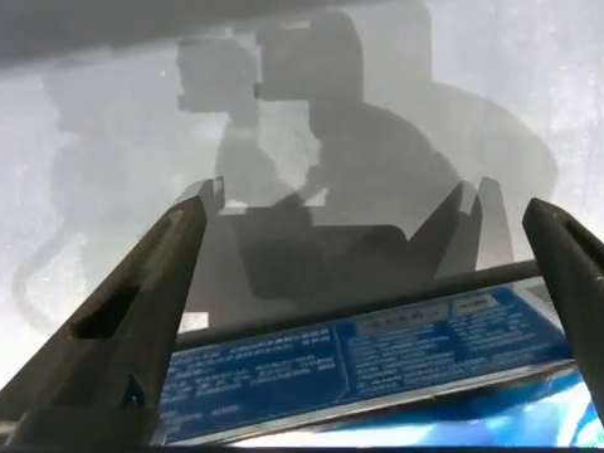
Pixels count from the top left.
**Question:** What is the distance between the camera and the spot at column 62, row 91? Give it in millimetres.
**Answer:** 151mm.

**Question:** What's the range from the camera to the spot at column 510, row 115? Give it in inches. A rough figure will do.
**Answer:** 6in.

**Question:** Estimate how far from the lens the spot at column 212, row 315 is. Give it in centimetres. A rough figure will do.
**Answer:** 16cm.

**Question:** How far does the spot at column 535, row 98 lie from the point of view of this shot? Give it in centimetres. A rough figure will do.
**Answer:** 14cm.

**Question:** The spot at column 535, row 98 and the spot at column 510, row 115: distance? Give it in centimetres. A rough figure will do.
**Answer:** 1cm.

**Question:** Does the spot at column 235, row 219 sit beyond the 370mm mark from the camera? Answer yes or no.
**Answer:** No.

